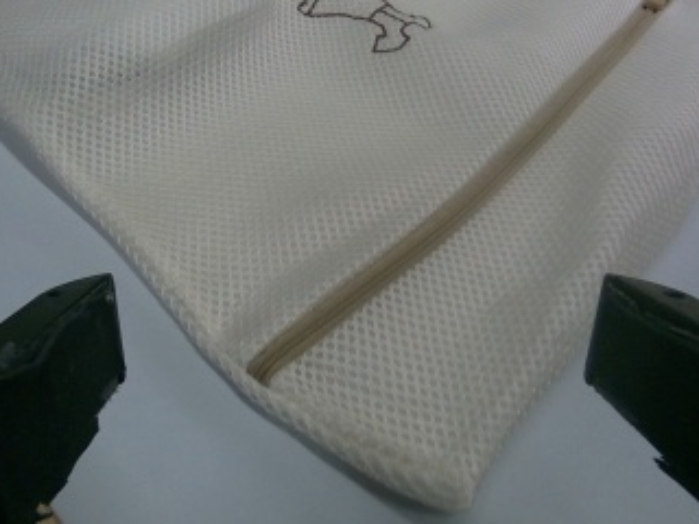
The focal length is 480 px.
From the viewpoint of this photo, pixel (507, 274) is 19.0 centimetres away.
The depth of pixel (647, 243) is 20.1 centimetres.
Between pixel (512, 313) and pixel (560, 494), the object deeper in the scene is pixel (512, 313).
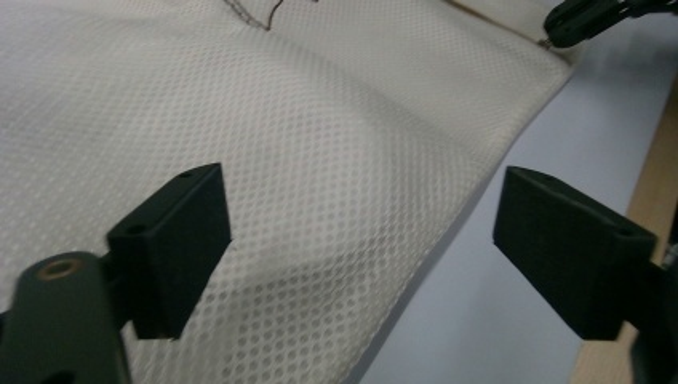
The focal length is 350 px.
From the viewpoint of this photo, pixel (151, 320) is 7.1 centimetres away.
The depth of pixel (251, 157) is 15.2 centimetres.
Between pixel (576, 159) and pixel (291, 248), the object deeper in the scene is pixel (576, 159).
